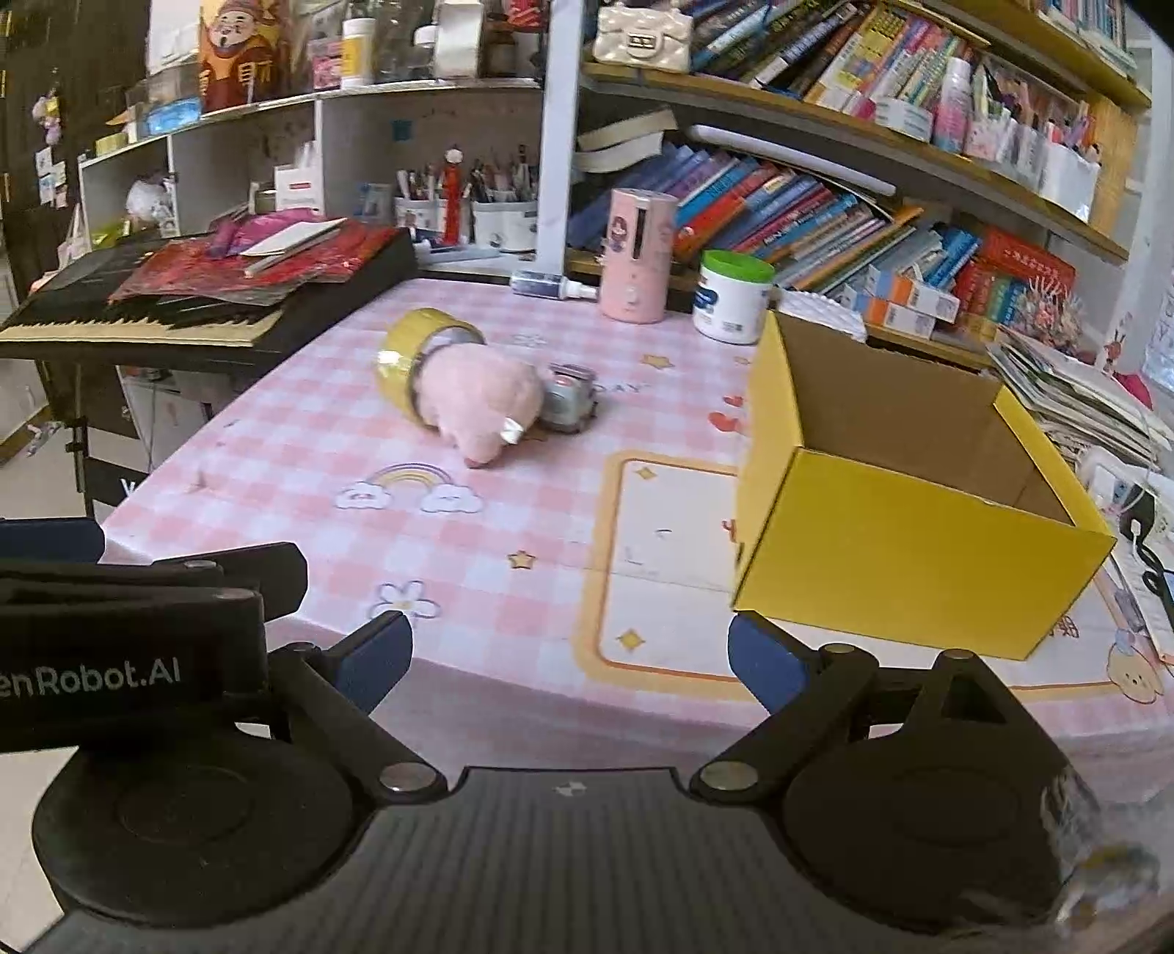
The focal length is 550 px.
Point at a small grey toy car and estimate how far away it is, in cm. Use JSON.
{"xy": [569, 396], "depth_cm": 44.4}
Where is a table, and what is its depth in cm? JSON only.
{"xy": [294, 470], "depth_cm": 39.7}
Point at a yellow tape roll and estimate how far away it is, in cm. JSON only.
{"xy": [412, 352], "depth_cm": 40.1}
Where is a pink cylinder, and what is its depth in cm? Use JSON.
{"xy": [639, 253], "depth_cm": 62.5}
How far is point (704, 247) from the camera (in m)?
0.76
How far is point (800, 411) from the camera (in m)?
0.46
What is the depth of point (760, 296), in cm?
62.5
